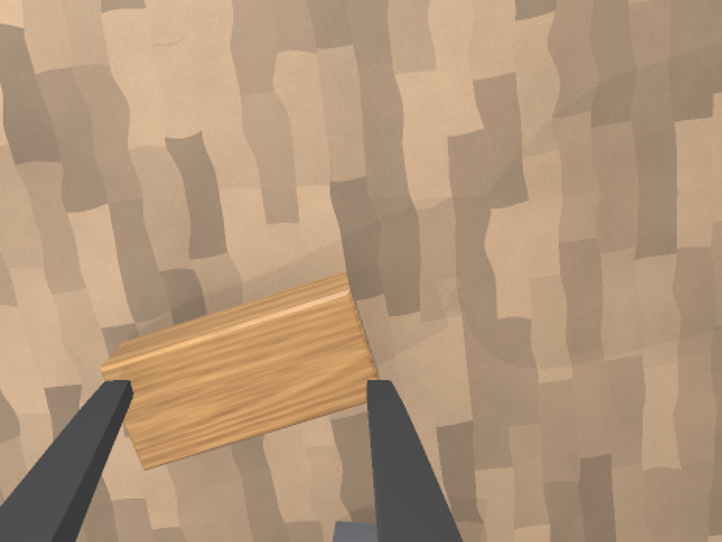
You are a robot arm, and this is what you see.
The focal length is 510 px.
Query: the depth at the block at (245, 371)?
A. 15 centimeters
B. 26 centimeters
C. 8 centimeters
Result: A
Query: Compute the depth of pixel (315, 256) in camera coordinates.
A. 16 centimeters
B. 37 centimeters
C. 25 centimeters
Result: A
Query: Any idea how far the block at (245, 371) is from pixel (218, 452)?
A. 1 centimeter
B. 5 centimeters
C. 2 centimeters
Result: B
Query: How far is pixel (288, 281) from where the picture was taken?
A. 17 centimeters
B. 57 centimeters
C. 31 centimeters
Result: A
